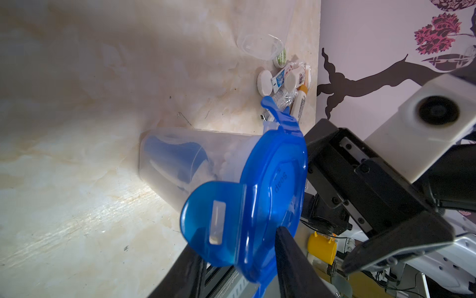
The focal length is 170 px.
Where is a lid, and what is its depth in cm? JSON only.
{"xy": [232, 216], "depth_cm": 7.0}
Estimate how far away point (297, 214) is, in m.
0.126
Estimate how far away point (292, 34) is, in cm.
39.6
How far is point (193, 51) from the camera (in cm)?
20.2
